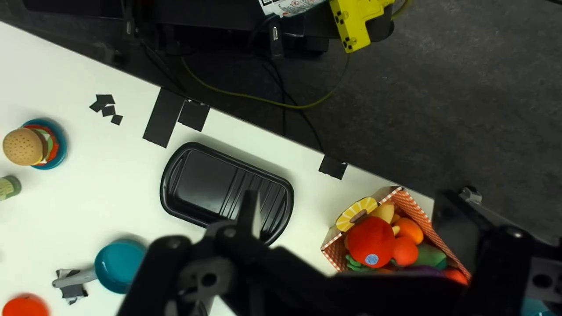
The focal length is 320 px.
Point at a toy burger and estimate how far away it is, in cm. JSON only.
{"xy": [34, 144], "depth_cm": 57.8}
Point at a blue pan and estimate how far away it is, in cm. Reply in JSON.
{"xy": [117, 261], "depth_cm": 67.4}
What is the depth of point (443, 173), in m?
1.455
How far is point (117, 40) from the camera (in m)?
1.361
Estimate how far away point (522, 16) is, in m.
1.319
